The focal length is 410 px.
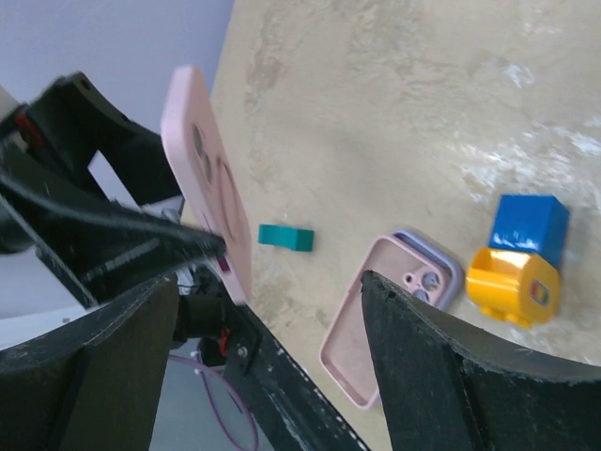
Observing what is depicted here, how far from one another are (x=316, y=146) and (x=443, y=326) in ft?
1.298

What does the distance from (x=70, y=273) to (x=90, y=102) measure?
0.372 feet

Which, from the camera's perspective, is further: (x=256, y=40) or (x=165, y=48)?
(x=165, y=48)

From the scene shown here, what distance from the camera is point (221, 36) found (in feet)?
2.333

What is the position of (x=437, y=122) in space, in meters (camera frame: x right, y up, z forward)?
(0.116, 0.088, 0.358)

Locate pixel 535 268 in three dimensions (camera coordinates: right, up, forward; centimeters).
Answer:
(13.9, -2.5, 25.0)

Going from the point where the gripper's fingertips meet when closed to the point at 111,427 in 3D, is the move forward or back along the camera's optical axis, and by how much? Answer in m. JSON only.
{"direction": "back", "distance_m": 0.061}

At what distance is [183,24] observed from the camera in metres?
0.671

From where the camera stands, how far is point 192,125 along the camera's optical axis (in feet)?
0.654

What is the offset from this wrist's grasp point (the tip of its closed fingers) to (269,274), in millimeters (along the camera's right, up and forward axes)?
(-29, -36, 383)

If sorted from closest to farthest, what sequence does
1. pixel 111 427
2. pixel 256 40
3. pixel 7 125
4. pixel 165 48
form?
pixel 111 427, pixel 7 125, pixel 256 40, pixel 165 48

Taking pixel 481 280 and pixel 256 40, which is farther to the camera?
pixel 256 40

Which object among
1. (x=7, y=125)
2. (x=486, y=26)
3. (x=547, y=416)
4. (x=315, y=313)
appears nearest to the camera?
(x=547, y=416)

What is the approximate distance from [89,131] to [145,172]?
0.145 feet

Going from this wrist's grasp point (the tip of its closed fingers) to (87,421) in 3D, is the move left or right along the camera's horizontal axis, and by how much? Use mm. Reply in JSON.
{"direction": "left", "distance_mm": 28}

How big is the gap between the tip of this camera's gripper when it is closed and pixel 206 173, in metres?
0.091

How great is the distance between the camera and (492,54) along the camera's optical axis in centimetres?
32.5

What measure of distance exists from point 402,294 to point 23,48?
679 millimetres

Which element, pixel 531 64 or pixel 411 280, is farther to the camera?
pixel 411 280

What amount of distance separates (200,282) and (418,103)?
1.377 ft

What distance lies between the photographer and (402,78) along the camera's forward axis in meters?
0.388

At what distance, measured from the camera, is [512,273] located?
0.247 metres

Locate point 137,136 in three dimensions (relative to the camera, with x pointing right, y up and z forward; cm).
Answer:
(-10.9, 5.9, 26.4)

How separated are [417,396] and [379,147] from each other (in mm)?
332

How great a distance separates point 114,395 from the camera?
0.286 ft

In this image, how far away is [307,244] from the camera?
0.465 m

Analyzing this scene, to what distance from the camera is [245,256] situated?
0.278 meters
